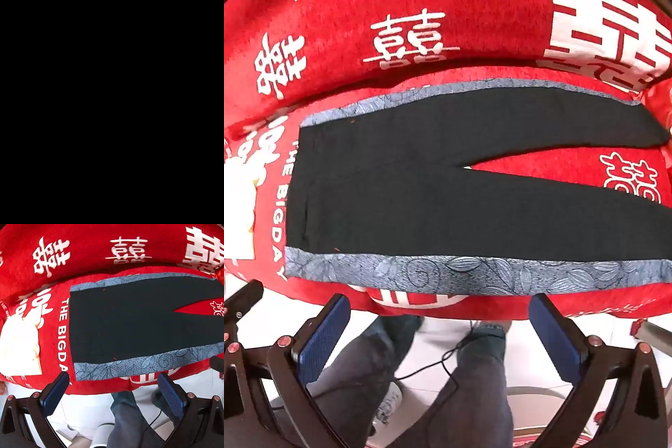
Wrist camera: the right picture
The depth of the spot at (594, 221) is 27 cm.
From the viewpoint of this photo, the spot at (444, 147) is 32 cm away.
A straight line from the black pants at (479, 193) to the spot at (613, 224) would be 22 cm long.
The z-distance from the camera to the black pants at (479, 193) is 29 cm.
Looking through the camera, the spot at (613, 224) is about 26 cm away.
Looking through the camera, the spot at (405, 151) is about 33 cm away.
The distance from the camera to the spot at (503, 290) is 28 cm.
